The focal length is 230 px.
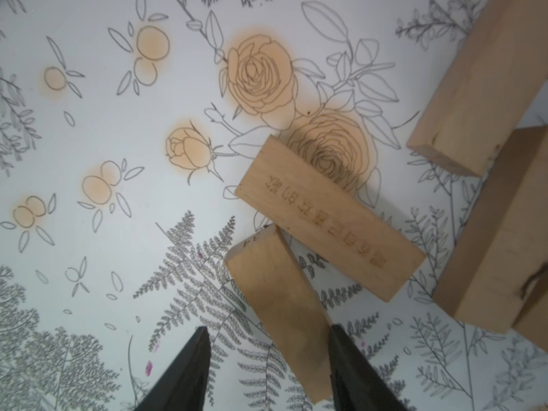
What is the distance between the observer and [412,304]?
11.3cm

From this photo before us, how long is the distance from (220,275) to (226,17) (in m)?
0.102

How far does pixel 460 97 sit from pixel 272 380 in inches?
5.61

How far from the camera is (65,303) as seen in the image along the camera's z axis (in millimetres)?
111

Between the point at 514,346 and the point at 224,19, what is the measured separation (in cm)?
19.5

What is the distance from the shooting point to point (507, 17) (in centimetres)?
7.9

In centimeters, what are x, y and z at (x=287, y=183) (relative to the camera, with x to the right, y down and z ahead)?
(0.5, -0.8, 8.7)

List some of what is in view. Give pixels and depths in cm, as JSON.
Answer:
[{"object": "stamped block", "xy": [329, 223], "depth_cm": 9.0}, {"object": "bare wooden block", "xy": [276, 301], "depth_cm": 9.5}, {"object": "thick block", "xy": [521, 231], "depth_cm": 9.2}, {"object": "flowered table", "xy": [41, 149], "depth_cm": 9.8}, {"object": "slanted block", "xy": [496, 85], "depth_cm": 8.2}]

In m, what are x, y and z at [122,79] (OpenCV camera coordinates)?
(-0.063, -0.048, 0.093)

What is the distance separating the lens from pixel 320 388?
0.338ft

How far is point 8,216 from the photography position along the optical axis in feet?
0.337

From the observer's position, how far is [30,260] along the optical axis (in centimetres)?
10.7

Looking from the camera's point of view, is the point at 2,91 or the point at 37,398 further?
the point at 37,398

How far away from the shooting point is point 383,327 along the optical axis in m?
0.115

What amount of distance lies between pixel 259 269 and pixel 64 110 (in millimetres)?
104

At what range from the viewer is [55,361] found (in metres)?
0.117
